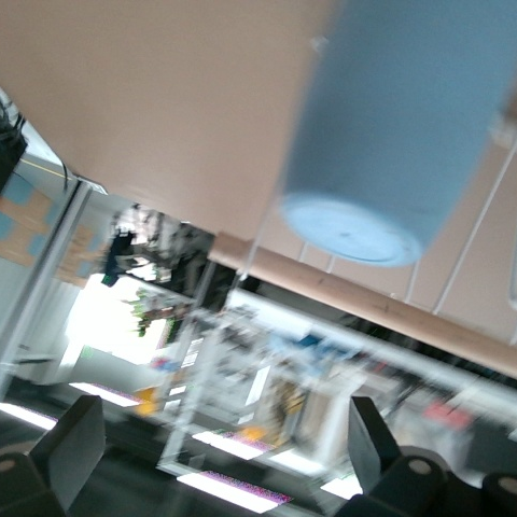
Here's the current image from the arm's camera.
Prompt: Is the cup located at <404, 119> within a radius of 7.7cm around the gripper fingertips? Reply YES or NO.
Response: NO

